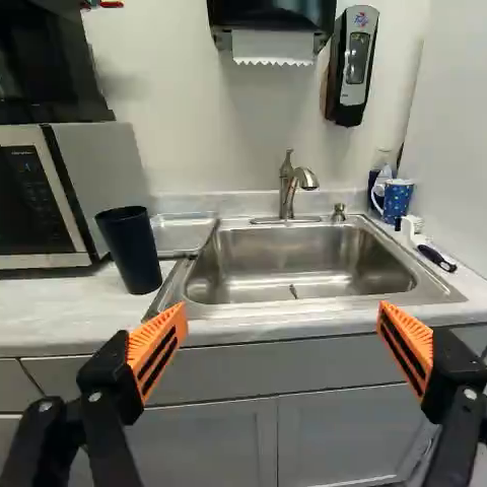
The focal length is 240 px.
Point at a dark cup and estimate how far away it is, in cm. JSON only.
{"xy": [131, 253], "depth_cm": 47.4}
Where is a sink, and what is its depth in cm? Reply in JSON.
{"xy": [296, 266], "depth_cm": 90.3}
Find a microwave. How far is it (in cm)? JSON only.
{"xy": [41, 194], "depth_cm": 47.7}
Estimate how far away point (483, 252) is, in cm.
55.6
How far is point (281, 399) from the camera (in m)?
0.522
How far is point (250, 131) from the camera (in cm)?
84.5
